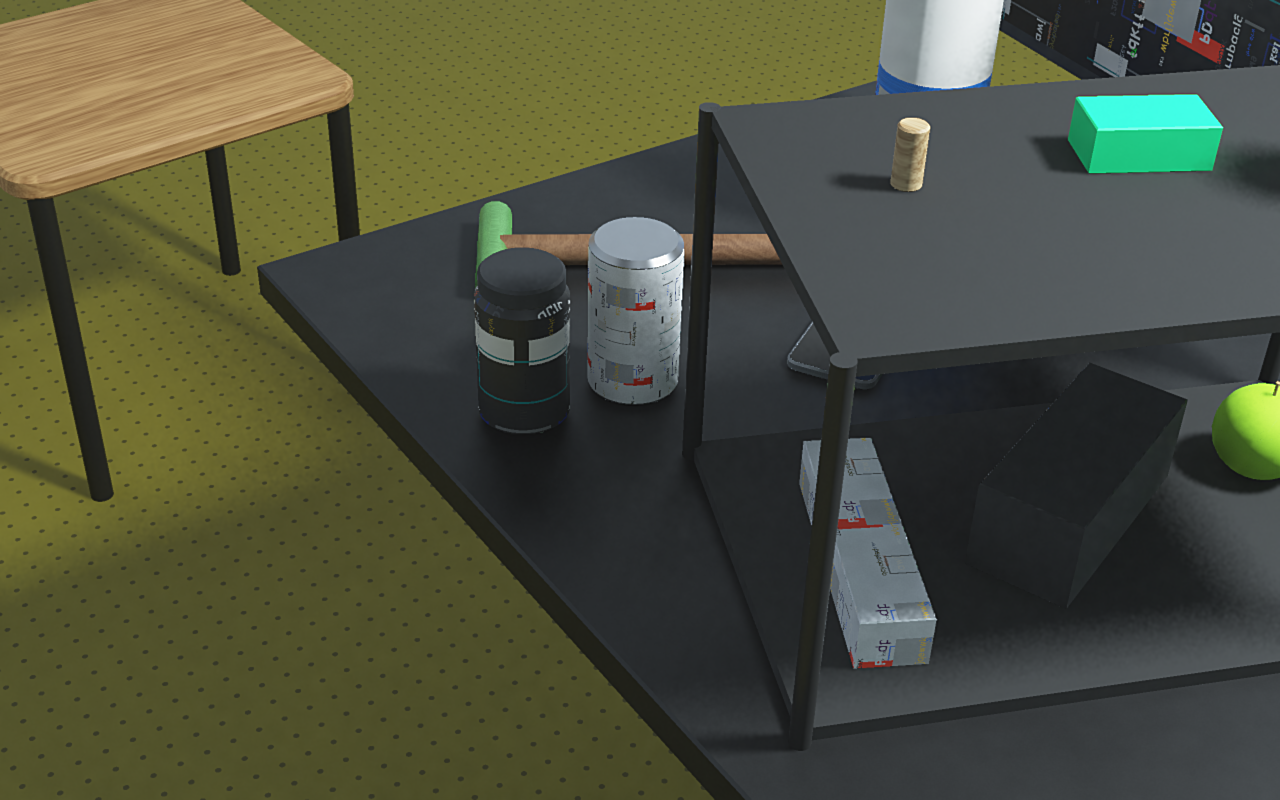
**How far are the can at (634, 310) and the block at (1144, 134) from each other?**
Roughly 368 millimetres

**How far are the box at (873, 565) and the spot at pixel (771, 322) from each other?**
Roughly 337 millimetres

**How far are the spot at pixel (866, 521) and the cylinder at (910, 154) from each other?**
Roughly 242 millimetres

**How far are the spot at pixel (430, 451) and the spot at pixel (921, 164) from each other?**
Roughly 417 millimetres

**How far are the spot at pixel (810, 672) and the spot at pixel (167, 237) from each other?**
Roughly 1956 millimetres

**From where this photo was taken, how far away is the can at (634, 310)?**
Roughly 1166 millimetres

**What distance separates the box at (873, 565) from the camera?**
Roughly 1016 millimetres

